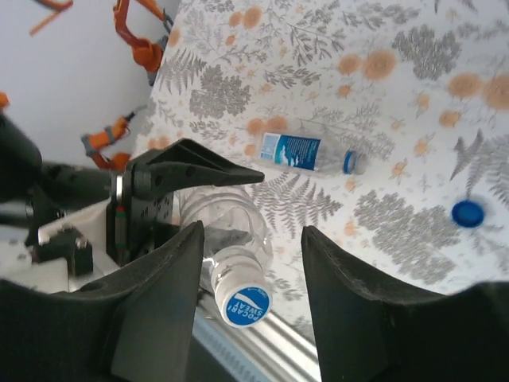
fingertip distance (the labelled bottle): 10.5 inches.
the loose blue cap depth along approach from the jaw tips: 4.6 inches.
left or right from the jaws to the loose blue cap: Right.
